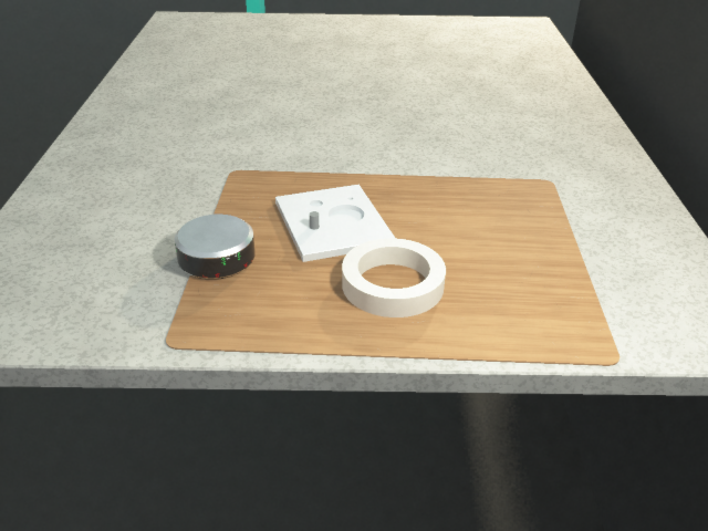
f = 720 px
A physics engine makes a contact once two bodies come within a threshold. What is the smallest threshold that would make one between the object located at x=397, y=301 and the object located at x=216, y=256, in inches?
4
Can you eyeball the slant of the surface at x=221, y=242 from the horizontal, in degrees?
0
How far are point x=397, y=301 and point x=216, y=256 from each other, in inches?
8
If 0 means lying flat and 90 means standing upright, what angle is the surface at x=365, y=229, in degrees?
0
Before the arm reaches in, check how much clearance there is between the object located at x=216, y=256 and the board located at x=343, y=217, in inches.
2
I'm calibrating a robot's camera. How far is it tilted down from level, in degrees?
36
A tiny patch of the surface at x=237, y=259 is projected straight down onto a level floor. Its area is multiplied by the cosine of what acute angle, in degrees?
90
